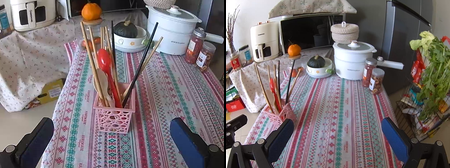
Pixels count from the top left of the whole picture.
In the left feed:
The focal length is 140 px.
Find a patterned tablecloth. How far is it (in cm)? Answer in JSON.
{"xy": [139, 164], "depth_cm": 25.8}
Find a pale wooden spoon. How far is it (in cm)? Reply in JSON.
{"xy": [100, 80], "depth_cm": 27.9}
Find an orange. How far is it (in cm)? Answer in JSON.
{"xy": [91, 11], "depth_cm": 49.9}
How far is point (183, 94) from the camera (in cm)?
41.7
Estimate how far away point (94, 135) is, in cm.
31.4
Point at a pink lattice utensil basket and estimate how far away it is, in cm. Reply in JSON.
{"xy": [115, 116], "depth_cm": 27.6}
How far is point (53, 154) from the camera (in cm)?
26.2
